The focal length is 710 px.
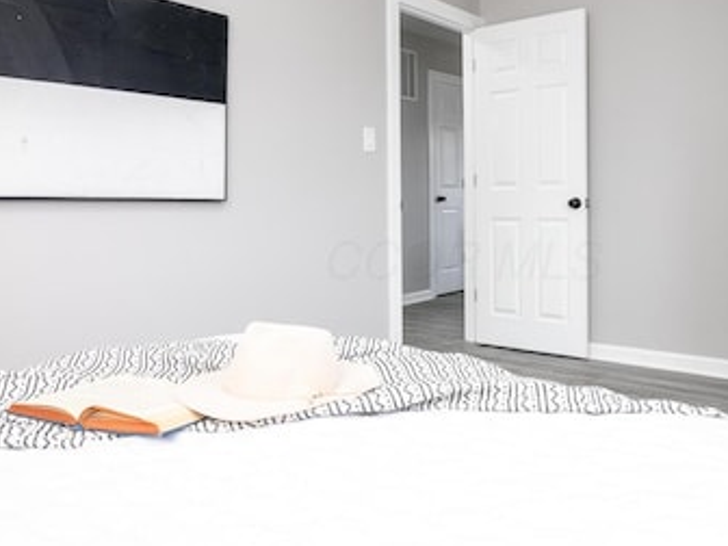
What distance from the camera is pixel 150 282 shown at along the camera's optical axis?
9.60 feet

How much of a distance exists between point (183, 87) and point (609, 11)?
254 centimetres

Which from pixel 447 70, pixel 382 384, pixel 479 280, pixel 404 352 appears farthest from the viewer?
pixel 447 70

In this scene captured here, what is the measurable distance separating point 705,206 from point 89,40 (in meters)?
3.05

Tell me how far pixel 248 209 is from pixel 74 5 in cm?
103

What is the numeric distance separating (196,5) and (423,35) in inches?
157

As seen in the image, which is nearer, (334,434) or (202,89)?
(334,434)

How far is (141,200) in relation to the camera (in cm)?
285

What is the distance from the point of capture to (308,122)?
3.49 meters

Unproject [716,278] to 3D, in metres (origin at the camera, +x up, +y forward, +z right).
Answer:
(-0.03, 3.69, 1.93)

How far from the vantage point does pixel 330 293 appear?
362cm

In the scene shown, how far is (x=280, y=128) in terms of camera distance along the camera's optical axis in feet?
11.0

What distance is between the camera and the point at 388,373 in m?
1.33

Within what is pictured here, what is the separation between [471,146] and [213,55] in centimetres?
205

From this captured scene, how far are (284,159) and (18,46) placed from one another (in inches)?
47.5

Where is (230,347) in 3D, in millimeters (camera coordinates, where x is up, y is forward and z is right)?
(-162, 1618, -283)

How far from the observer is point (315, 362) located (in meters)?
1.21

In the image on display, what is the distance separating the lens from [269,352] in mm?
1215

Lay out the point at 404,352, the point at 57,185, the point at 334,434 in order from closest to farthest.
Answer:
the point at 334,434 < the point at 404,352 < the point at 57,185

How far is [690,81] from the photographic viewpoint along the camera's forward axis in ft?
12.2

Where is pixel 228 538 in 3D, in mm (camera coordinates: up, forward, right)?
(-250, 703, -124)

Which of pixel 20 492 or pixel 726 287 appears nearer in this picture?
pixel 20 492

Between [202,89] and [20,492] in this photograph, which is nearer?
[20,492]
